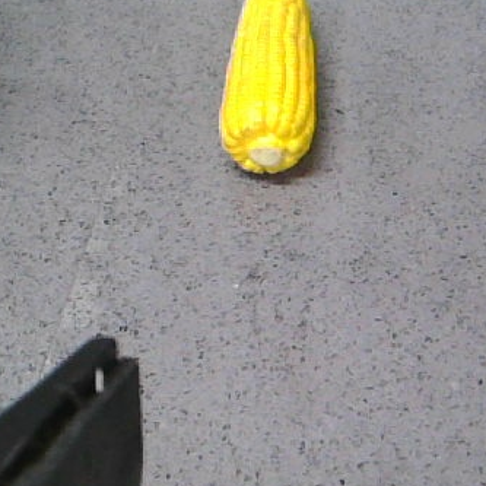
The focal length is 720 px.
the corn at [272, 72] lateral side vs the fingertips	left
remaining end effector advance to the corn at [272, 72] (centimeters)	28.9
